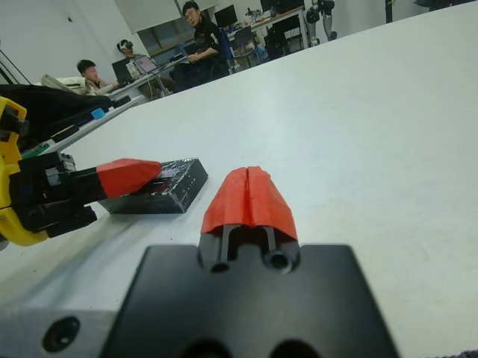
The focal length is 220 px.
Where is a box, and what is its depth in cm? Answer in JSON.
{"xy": [172, 192], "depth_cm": 19.5}
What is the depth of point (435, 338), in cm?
8.3
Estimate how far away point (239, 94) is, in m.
0.468
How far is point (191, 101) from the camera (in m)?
0.599
